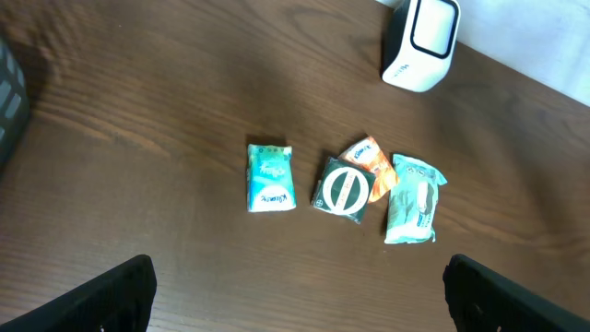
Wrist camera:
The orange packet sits 31.0 cm from the gripper's fingertips.
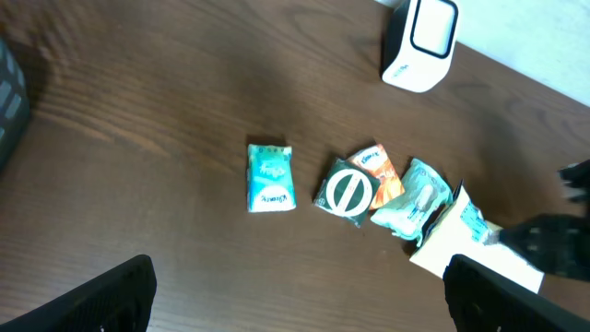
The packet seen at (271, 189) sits 23.6 cm from the gripper's fingertips.
